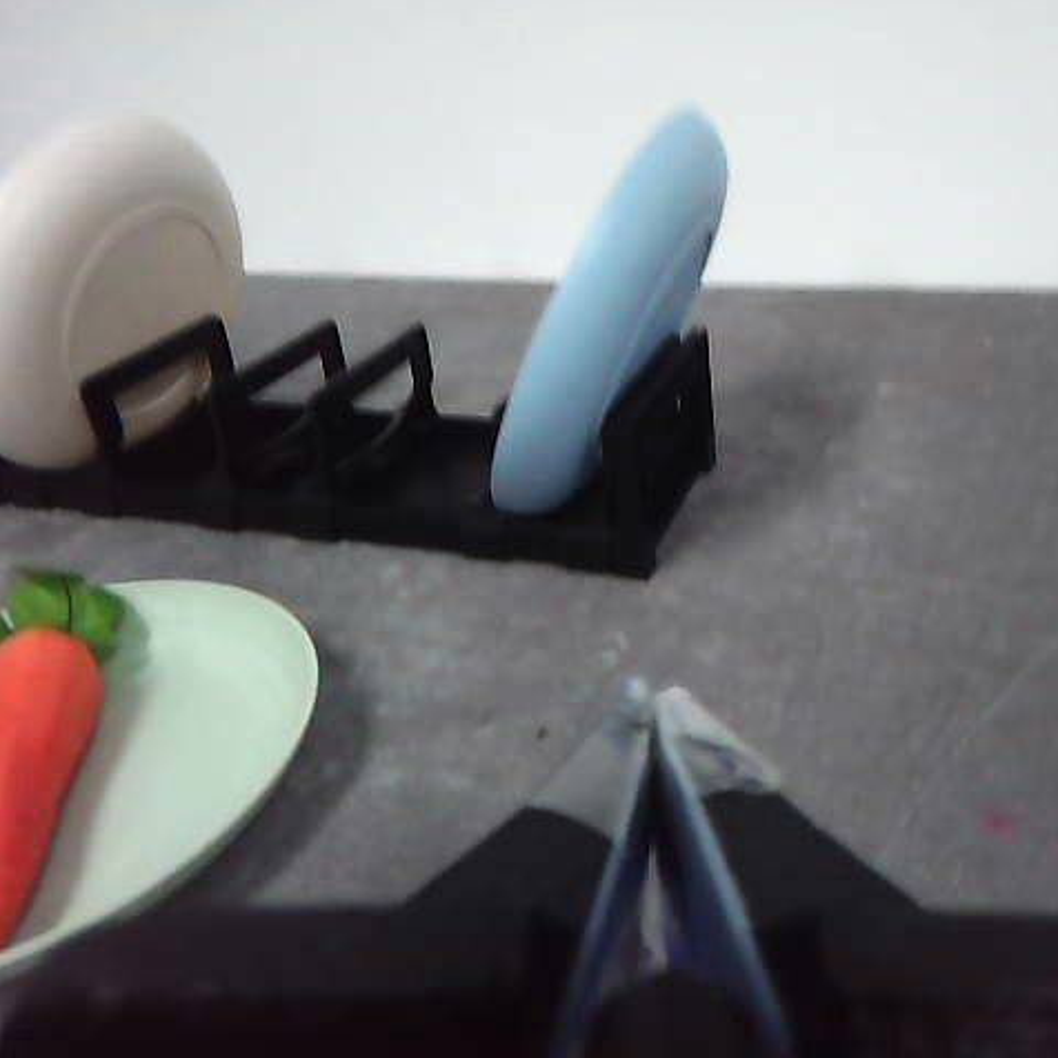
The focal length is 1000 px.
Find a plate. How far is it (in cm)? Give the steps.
Pixel: (625, 292)
Opposite edges: (507, 509), (714, 131)
Apparent size = √((714 − 507)² + (509 − 131)²) = 431 px
Actual size ≈ 17.6 cm
Depth = focal length × actual size / apparent size = 1000 × 17.6 / 431 = 40.8 cm
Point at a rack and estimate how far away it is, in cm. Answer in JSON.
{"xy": [323, 467], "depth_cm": 48.6}
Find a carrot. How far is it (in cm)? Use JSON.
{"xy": [38, 690], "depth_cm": 35.9}
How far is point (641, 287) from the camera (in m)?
0.384
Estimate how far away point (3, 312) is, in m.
0.450
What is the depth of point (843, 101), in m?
0.715
